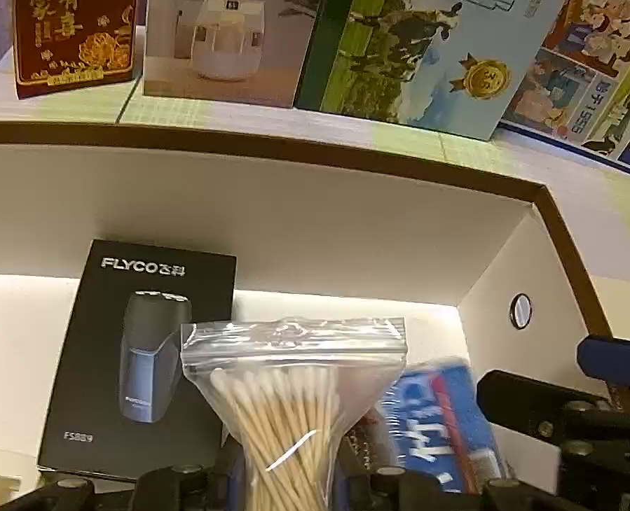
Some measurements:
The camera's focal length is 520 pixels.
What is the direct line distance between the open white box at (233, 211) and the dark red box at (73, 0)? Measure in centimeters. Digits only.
25.1
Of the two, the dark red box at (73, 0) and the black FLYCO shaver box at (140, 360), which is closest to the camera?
black FLYCO shaver box
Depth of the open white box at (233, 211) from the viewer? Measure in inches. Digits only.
10.2
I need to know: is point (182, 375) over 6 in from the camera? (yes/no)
Yes
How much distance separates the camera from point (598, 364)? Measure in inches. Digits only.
7.7
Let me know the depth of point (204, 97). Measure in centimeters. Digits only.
43.3
